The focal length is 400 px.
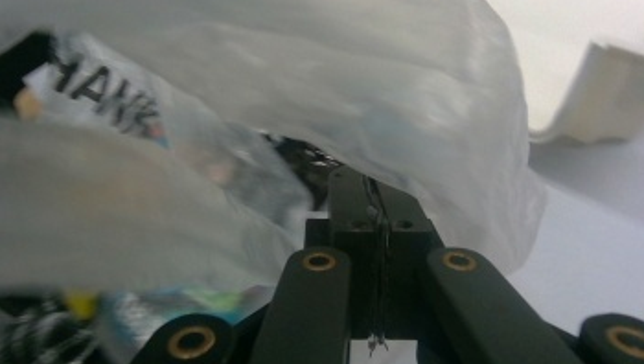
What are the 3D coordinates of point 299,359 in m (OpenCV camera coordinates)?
(-0.003, 0.023, 0.052)

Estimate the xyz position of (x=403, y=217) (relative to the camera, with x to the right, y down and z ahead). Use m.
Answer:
(0.017, 0.008, 0.085)

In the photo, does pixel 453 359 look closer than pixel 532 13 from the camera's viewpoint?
Yes

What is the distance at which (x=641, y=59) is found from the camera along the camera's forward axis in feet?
0.532

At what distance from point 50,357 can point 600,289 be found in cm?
39.3

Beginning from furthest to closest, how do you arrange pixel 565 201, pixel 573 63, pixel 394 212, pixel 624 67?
pixel 573 63 → pixel 565 201 → pixel 624 67 → pixel 394 212

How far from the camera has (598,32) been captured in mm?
278

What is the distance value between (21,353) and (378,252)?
0.428m

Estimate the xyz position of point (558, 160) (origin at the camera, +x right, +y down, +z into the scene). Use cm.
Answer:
(13.9, -1.2, 23.1)

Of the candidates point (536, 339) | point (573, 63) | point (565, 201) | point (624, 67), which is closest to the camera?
point (536, 339)

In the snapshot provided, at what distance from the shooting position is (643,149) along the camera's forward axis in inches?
8.63

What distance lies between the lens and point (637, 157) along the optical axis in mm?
218

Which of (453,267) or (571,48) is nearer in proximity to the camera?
(453,267)

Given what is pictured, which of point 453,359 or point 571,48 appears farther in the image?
point 571,48

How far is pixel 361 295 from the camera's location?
0.265ft

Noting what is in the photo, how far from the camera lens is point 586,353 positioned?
2.20 inches

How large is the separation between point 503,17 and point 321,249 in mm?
310

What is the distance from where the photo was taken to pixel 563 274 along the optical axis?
19.9cm

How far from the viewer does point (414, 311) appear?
0.259 ft

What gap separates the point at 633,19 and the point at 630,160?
0.128 metres

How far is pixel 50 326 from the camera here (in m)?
0.372
